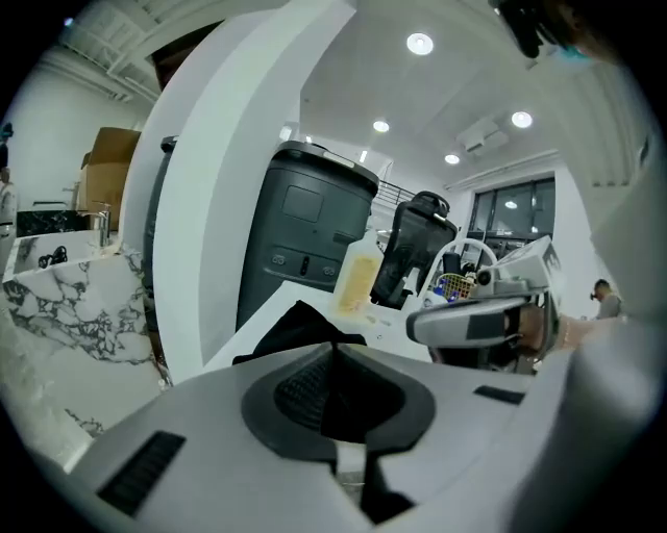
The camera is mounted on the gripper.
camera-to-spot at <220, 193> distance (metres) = 0.33
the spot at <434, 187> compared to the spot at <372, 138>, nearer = spot at <372, 138>
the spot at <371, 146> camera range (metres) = 4.68
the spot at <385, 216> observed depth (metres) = 5.13
